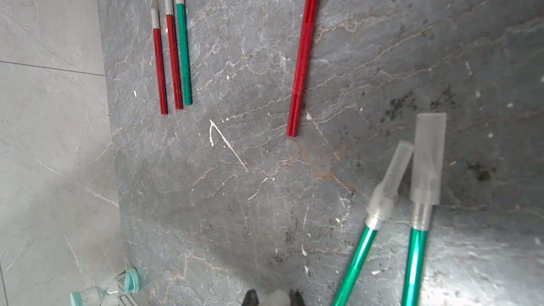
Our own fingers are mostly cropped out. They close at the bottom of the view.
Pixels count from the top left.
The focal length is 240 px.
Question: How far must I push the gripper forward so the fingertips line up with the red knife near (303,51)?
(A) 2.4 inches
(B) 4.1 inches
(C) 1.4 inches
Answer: B

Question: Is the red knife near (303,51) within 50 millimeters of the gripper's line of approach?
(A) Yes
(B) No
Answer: B

